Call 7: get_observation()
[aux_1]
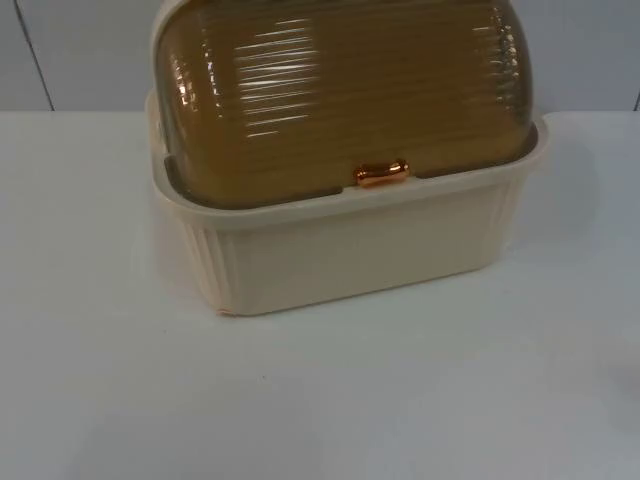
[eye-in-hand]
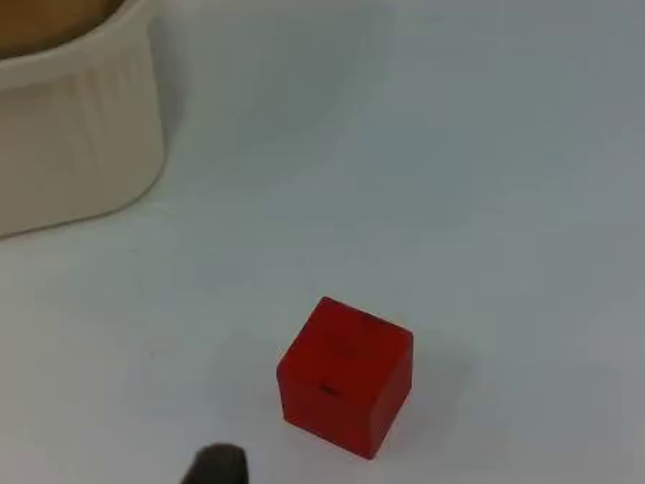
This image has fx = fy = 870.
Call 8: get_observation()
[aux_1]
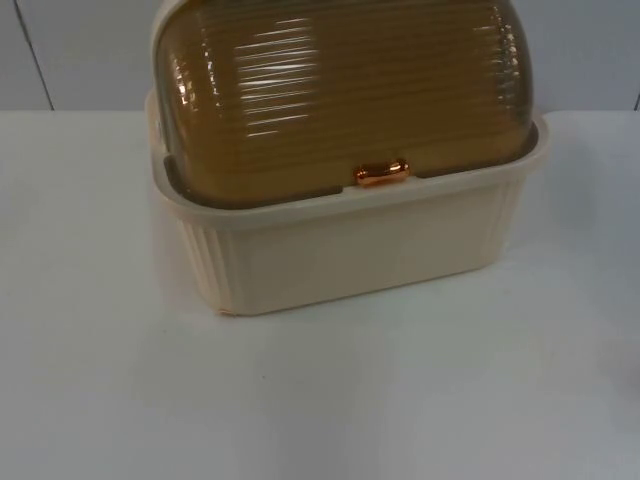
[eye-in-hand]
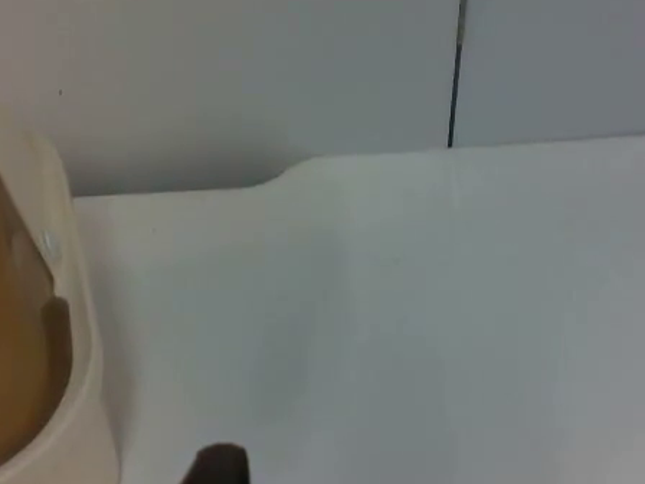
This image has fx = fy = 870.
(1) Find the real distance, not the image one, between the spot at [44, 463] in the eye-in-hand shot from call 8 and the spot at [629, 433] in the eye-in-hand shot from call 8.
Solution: The direct distance between the spot at [44, 463] in the eye-in-hand shot from call 8 and the spot at [629, 433] in the eye-in-hand shot from call 8 works out to 13.2 in.
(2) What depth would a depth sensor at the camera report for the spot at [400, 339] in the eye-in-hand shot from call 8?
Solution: Along the camera's viewing axis, the spot at [400, 339] in the eye-in-hand shot from call 8 is 22.9 in out.
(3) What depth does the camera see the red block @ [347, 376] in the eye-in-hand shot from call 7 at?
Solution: From where the picture was taken, the red block @ [347, 376] in the eye-in-hand shot from call 7 is about 15.6 in away.
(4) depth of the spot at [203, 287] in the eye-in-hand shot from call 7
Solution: The distance between the lens and the spot at [203, 287] in the eye-in-hand shot from call 7 is 19.6 in.
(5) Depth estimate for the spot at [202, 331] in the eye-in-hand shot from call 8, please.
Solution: The spot at [202, 331] in the eye-in-hand shot from call 8 has a depth from the camera of 23.3 in.
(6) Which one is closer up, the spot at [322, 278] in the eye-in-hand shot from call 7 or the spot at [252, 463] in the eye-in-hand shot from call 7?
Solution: Comparing the spot at [322, 278] in the eye-in-hand shot from call 7 and the spot at [252, 463] in the eye-in-hand shot from call 7, the smaller distance from the camera belongs to the spot at [252, 463] in the eye-in-hand shot from call 7.
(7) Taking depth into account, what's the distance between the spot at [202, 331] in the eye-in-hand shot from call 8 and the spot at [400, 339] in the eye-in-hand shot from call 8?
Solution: The spot at [400, 339] in the eye-in-hand shot from call 8 lies at a distance from the spot at [202, 331] in the eye-in-hand shot from call 8 of about 5.3 in.
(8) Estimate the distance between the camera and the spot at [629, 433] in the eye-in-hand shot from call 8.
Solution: The spot at [629, 433] in the eye-in-hand shot from call 8 is at a depth of 20.8 in.
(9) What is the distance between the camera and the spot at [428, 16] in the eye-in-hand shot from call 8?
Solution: The depth of the spot at [428, 16] in the eye-in-hand shot from call 8 is 23.9 in.
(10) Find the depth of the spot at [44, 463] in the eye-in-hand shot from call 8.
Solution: The spot at [44, 463] in the eye-in-hand shot from call 8 has a depth from the camera of 15.7 in.
